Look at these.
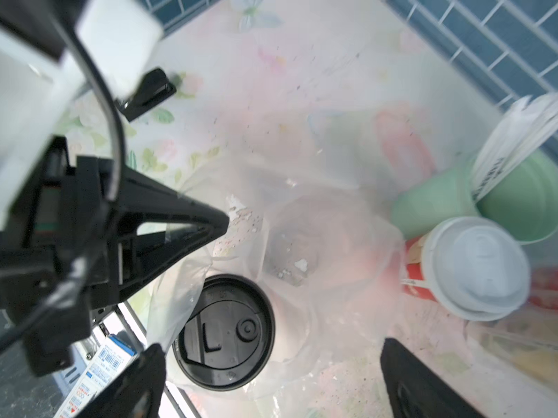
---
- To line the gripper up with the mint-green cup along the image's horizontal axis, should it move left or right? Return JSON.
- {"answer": "right"}
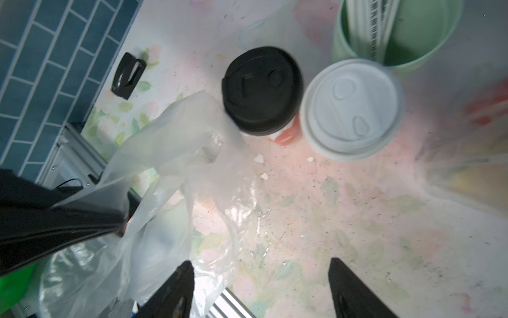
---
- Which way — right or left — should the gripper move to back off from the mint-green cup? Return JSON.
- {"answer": "left"}
